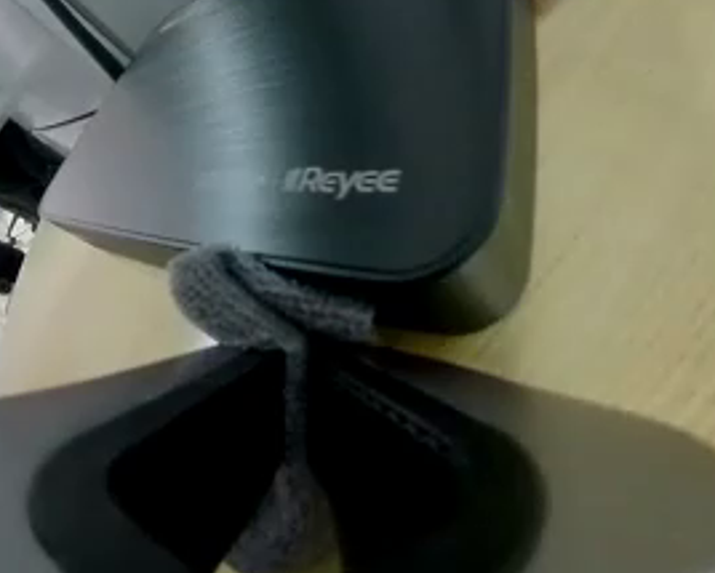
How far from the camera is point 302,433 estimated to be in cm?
12.2

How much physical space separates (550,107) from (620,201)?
0.039 m

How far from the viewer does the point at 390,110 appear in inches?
3.57

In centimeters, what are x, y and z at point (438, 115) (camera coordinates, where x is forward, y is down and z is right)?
(8.4, -3.7, 1.9)

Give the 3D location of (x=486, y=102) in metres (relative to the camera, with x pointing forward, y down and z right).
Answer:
(0.080, -0.038, 0.029)

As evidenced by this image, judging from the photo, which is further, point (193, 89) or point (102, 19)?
point (102, 19)

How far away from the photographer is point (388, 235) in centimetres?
8.1

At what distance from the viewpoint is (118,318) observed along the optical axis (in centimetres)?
18.3

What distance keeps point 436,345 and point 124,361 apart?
0.138 m

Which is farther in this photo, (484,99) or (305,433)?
(305,433)

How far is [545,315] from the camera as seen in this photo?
3.94 inches

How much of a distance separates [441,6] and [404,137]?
0.153ft

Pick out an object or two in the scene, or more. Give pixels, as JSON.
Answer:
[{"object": "bunched grey cloth", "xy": [244, 294]}]

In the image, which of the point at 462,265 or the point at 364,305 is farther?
the point at 364,305

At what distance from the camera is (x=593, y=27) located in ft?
0.376

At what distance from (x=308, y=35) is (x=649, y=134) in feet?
0.373

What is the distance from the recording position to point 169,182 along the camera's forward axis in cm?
12.6

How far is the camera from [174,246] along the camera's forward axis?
0.114 metres
